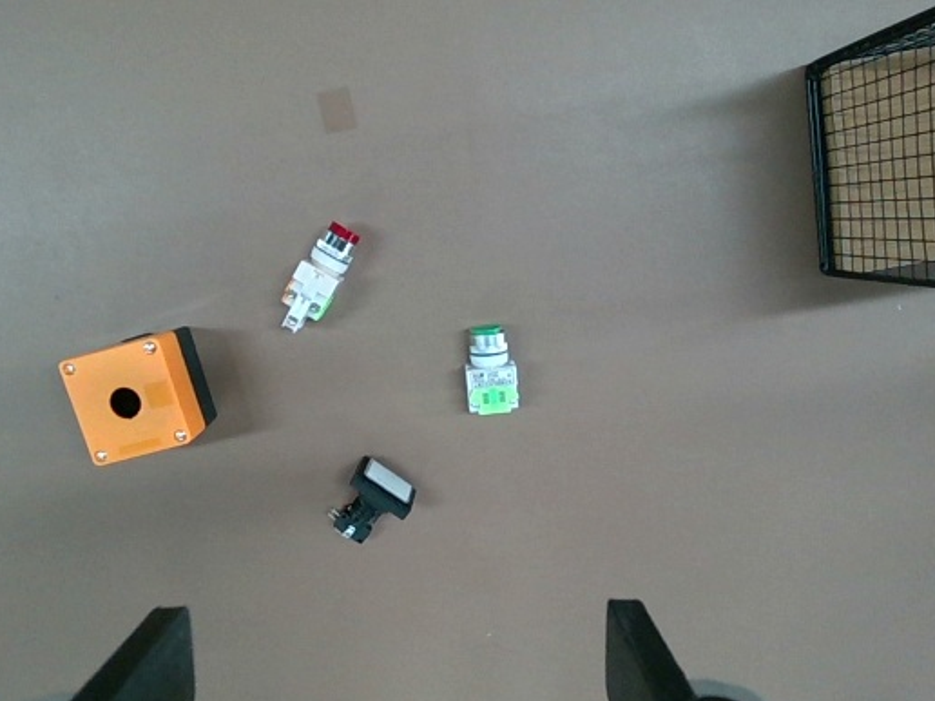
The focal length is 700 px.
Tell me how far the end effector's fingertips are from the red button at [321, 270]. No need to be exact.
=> approx. 14 inches
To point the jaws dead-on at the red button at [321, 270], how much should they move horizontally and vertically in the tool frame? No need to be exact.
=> 3 inches to the left and 4 inches up
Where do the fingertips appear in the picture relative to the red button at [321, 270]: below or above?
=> below
